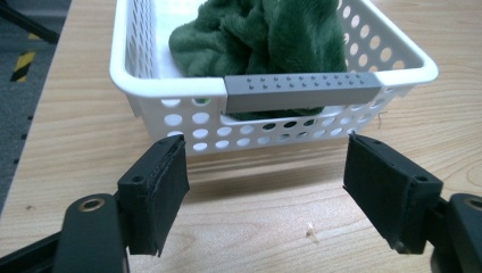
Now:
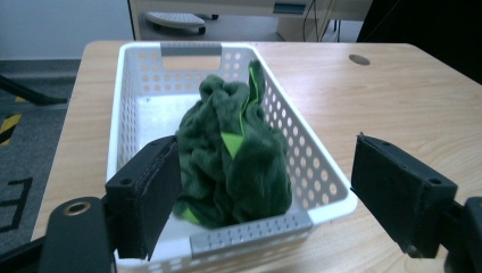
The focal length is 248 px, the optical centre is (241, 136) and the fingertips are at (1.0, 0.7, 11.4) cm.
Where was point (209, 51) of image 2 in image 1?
out of view
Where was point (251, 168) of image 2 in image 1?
[304, 12]
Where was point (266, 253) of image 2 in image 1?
[303, 150]
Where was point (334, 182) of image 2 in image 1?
[402, 57]
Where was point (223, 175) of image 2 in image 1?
[265, 29]
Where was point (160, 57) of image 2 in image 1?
out of view
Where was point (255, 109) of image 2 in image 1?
out of view
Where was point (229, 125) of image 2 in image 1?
out of view
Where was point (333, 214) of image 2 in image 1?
[406, 80]
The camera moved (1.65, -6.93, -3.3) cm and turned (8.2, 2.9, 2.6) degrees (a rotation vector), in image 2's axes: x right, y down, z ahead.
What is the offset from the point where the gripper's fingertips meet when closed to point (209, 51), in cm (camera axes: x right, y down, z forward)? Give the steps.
In image 1: out of view, so can't triangulate
Estimated depth ~ 32.9 cm
Right of the camera = (x - centre x) * depth / focal length = (209 - 241) * 32.9 / 248 = -4.2 cm
Down from the camera = (y - centre y) * depth / focal length = (51 - 136) * 32.9 / 248 = -11.3 cm
From the fingertips = (right, down, depth) - fingertips = (-4.2, -11.3, 32.9) - (1.0, 0.7, 11.4) = (-5.2, -12.0, 21.5) cm
Between the fingers? no
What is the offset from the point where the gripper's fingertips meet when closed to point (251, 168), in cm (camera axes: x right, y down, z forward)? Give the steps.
In image 1: (304, 12)
Lens distortion: small
Without the rotation = (304, 12) rotated by (-8.2, -2.9, -2.6) degrees = (283, 52)
Parallax in y = 52 - 168 = -116 px
Pixels from centre = 52 - 136 = -84 px
Depth = (focal length * move down - pixels from centre * move ahead) / parallax = (248 * (-6.93) - (-84) * (-3.3)) / (-116) = (-1718.64 - 277.2) / (-116) = -1995.84 / (-116) = 17.2 cm
Right of the camera = (x - centre x) * depth / focal length = (251 - 241) * 17.2 / 248 = 0.7 cm
Down from the camera = (y - centre y) * depth / focal length = (168 - 136) * 17.2 / 248 = 2.2 cm
From the fingertips = (right, down, depth) - fingertips = (0.7, 2.2, 17.2) - (1.0, 0.7, 11.4) = (-0.3, 1.5, 5.8) cm
Between the fingers? no
